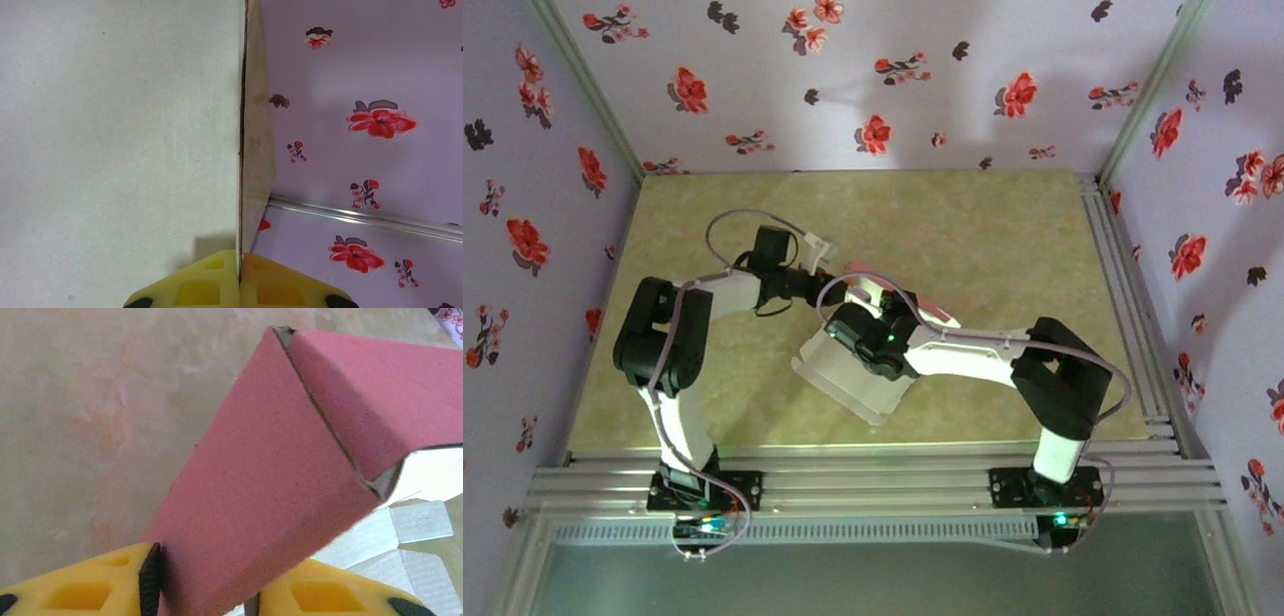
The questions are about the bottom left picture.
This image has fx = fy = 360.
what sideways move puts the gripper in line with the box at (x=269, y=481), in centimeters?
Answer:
Approximately 1.2 centimeters to the right.
